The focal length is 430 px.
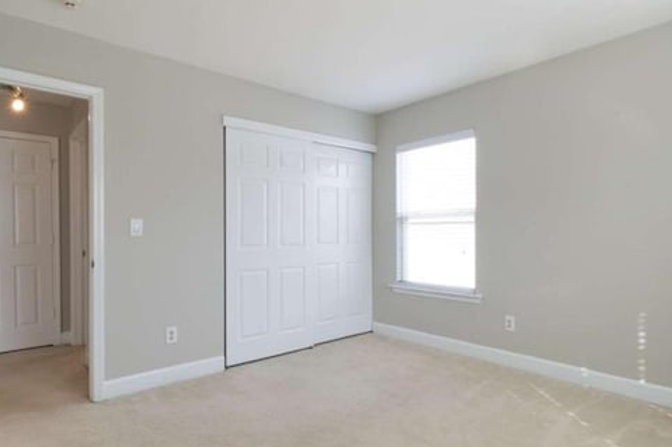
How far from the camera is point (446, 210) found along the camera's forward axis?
417 cm

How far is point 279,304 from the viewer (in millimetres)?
4002

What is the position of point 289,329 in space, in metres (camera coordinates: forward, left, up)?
(4.06, 0.44, -1.01)

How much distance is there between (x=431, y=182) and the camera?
4340 millimetres

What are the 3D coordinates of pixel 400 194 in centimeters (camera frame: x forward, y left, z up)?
(464, -69, 31)

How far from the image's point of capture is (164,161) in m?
3.27

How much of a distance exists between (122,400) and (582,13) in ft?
12.7

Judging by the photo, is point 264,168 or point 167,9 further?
point 264,168

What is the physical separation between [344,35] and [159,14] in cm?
115

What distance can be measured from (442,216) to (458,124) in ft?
2.87

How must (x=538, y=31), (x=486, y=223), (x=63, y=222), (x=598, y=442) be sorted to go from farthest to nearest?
(x=63, y=222), (x=486, y=223), (x=538, y=31), (x=598, y=442)

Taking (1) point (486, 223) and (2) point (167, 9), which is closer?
(2) point (167, 9)

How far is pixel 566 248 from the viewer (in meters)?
3.29

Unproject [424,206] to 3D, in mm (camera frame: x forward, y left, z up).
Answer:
(4401, -895, 164)

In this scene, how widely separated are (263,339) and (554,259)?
2.52 meters

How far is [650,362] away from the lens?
284cm

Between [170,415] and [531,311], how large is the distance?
2773 mm

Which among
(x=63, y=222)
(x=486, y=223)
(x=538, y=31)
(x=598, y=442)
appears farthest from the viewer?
(x=63, y=222)

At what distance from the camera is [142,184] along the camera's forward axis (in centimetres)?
316

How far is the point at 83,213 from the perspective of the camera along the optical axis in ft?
14.4

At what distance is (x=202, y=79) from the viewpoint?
11.5ft

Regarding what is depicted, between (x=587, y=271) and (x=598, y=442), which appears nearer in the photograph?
(x=598, y=442)

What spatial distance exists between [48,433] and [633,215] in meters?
3.88
